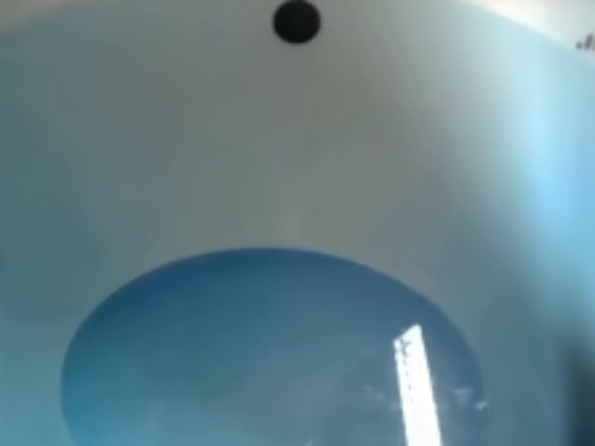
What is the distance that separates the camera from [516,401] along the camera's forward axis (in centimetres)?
8.6

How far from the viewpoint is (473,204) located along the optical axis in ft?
0.244

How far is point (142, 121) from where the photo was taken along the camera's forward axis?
0.229ft

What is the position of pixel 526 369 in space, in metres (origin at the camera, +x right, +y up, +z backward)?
(0.022, -0.014, -0.084)

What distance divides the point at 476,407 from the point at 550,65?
0.035 m

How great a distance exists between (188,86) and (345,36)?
1.3 cm

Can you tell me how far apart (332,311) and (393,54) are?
0.083ft

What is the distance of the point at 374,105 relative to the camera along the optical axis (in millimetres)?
69

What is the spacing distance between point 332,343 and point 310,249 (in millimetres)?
11

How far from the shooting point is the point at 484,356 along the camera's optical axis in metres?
0.083

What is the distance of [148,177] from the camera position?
7.2 cm

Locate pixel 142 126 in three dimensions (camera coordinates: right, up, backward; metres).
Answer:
(-0.013, 0.008, -0.070)

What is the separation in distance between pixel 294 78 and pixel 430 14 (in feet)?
0.038

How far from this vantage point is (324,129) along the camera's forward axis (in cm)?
7.0

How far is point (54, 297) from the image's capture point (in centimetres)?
7.9

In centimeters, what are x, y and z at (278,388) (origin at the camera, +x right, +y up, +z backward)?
(-0.2, -1.6, -8.5)

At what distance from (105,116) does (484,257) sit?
35 millimetres

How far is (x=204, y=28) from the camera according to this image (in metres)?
0.066
